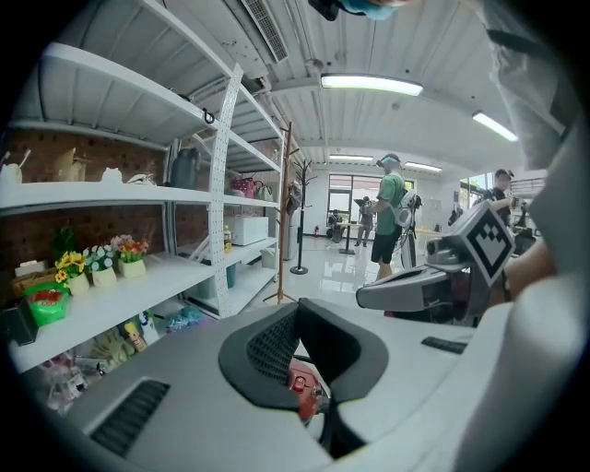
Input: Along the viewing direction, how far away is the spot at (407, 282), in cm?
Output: It's about 11.7 cm away.
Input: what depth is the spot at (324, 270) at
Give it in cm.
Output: Close to 230.6 cm.
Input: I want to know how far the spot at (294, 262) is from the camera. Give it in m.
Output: I'd say 2.591 m.
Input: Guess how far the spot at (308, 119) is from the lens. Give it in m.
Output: About 2.358 m.
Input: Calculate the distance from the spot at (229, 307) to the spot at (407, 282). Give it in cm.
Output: Somewhere around 108.7 cm.
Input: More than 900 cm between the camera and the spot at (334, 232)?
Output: no
